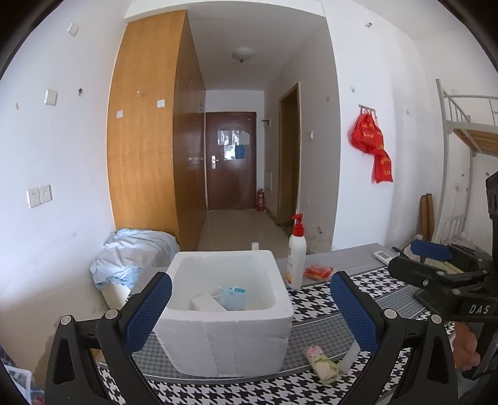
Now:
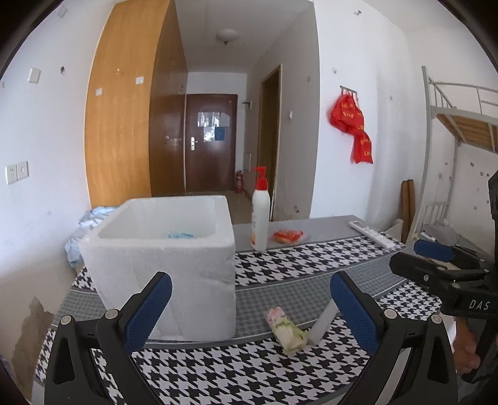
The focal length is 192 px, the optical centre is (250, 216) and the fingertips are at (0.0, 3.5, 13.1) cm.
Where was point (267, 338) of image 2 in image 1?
[306, 370]
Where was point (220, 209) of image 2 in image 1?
[274, 273]
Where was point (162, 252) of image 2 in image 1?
[235, 324]
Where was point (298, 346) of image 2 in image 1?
[332, 376]
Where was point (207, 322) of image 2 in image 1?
[262, 364]
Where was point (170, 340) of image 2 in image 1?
[225, 376]
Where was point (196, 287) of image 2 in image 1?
[260, 343]
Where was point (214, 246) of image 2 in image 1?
[279, 317]
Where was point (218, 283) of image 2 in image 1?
[277, 339]
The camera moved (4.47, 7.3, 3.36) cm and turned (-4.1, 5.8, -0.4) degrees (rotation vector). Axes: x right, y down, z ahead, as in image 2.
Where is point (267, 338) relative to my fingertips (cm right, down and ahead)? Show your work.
Match in image 1: (306, 370)
Lens distortion: too large to triangulate
Estimated depth ≈ 23.5 cm
Right of the camera ≈ 2.4 cm
Down from the camera ≈ 17.5 cm
Offset = (right, down, depth) - fingertips = (2.4, 17.5, 23.5) - (0.0, 3.5, 13.1) = (2.4, 14.0, 10.4) cm
Between the fingers? no
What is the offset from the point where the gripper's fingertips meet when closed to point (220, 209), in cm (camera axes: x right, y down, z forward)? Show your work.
Match in image 1: (274, 273)
Lens distortion: small
Corrected for the turn = (274, 273) rotated by (4.1, -5.8, 0.4) degrees = (254, 258)
Shift in y = 258 - 209 = 49 px
Pixels from centre = 258 - 216 = 42 px
Depth = (focal length * move down - pixels from centre * move ahead) / shift = (192 * 7.3 - 42 * 3.36) / 49 = (1401.6 - 141.12) / 49 = 1260.48 / 49 = 25.7 cm
Right of the camera = (x - centre x) * depth / focal length = (220 - 250) * 25.7 / 192 = -4.0 cm
Down from the camera = (y - centre y) * depth / focal length = (209 - 216) * 25.7 / 192 = -0.9 cm
Offset = (right, down, depth) - fingertips = (-4.0, -0.9, 25.7) - (0.0, 3.5, 13.1) = (-4.0, -4.4, 12.6) cm
Between the fingers? no
